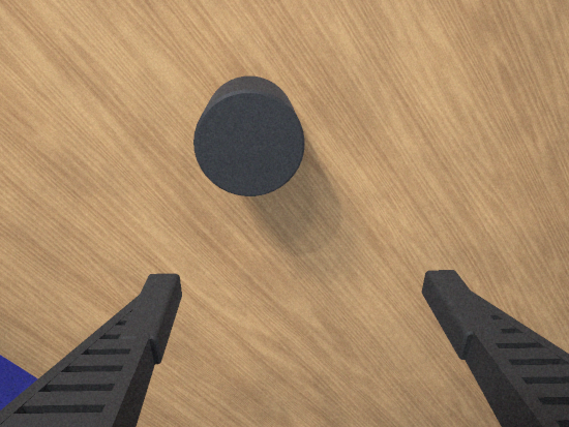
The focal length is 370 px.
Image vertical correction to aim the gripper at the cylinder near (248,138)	up
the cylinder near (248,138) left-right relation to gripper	left
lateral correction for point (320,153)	right
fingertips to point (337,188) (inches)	5
